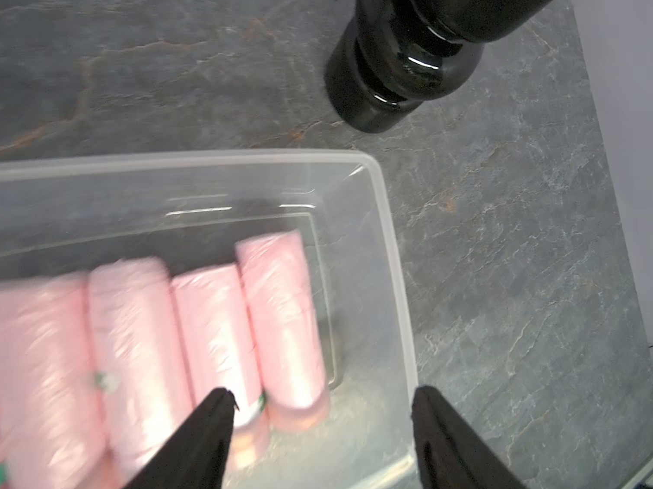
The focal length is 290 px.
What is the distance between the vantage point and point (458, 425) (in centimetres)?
7.7

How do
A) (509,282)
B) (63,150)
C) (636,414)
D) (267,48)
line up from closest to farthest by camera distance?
(63,150), (267,48), (509,282), (636,414)

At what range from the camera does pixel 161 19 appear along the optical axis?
0.227 m

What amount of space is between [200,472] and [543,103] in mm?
493

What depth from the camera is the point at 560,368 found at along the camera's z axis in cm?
37.0

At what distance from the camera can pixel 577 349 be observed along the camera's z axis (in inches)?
15.11

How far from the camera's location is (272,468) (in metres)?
0.244

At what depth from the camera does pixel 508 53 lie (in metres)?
0.363

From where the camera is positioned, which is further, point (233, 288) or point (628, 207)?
point (628, 207)

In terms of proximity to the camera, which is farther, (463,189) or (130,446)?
(463,189)

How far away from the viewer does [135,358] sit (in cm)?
16.7

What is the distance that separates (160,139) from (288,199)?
0.362ft

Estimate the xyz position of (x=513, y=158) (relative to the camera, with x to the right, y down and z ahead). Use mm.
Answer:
(225, -99, 358)

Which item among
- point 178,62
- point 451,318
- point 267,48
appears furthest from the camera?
point 451,318

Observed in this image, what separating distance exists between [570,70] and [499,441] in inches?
17.98

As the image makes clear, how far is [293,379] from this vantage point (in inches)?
7.83

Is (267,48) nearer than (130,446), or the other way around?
(130,446)

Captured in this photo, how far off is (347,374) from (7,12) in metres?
0.368

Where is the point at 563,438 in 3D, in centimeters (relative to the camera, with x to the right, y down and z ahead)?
(28.7, 22.1, 36.7)

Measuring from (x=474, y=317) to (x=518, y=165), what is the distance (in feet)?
0.604

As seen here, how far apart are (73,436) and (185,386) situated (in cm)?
5.8

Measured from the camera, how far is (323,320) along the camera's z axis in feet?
0.869

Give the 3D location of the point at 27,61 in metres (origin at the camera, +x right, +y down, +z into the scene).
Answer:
(-0.212, -0.122, 0.195)
